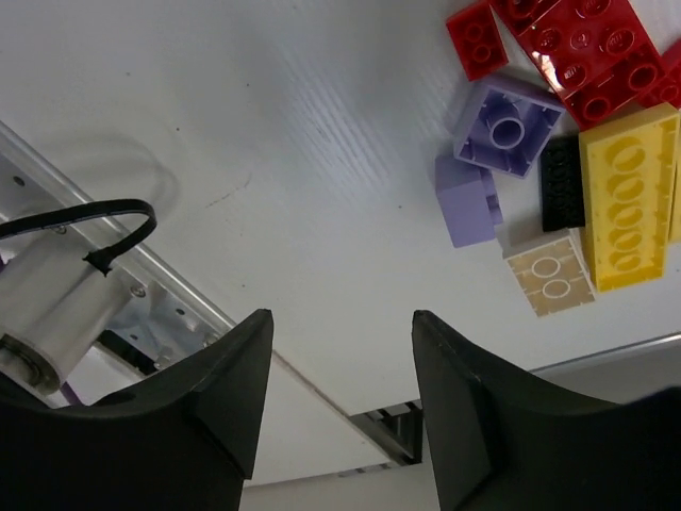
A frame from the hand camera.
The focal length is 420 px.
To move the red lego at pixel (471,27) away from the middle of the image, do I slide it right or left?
right
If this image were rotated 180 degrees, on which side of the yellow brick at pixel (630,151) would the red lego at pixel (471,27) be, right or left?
right
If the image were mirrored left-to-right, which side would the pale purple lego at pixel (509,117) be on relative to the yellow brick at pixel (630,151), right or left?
right
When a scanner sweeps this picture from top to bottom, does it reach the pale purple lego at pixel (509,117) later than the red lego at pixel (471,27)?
yes
